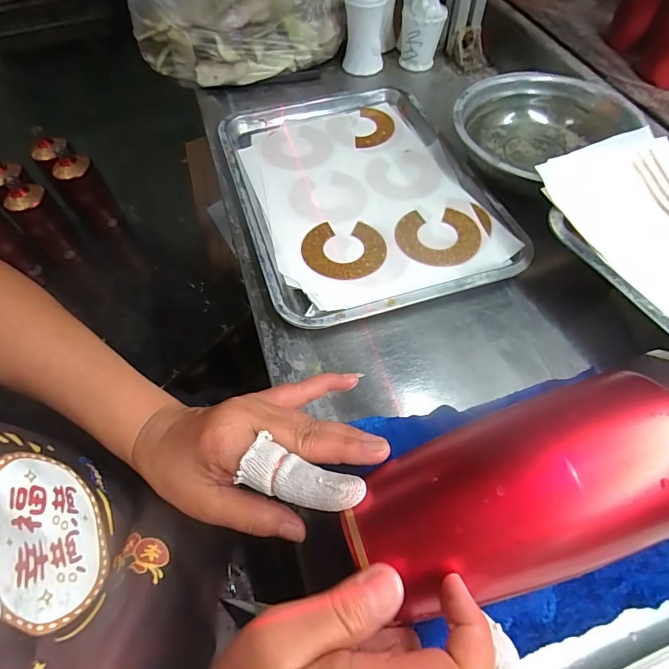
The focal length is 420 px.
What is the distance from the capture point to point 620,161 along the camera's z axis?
39.3 centimetres

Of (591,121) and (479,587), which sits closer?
(479,587)

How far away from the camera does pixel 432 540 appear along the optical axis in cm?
19.4

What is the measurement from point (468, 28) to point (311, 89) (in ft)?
0.799

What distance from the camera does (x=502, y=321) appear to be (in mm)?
392

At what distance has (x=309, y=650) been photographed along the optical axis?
0.530 ft

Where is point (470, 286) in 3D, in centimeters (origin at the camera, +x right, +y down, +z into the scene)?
(12.5, -4.3, 38.8)

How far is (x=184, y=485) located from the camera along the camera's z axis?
0.240m

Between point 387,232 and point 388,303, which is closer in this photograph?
point 388,303

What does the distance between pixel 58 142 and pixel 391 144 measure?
30.54 inches

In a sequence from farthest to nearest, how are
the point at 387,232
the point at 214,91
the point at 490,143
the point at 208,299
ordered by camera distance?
the point at 208,299 > the point at 214,91 > the point at 490,143 > the point at 387,232

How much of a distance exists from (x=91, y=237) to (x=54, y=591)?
90.3 cm

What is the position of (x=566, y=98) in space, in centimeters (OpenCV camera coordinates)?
(27.7, -28.1, 51.5)

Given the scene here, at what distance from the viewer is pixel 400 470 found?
0.743ft

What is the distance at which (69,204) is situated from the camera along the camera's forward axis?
89.6 centimetres

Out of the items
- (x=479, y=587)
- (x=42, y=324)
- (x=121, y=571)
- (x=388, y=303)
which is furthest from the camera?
(x=388, y=303)

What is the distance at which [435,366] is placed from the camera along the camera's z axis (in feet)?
1.186

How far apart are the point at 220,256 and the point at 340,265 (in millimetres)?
887

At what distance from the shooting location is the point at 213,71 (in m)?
0.583

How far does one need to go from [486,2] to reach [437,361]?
0.570 metres

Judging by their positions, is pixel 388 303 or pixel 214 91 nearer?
pixel 388 303

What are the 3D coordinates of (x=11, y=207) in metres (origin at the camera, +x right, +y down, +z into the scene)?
(-0.629, -0.247, 0.801)

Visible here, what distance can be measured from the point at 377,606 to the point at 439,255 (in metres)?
0.328
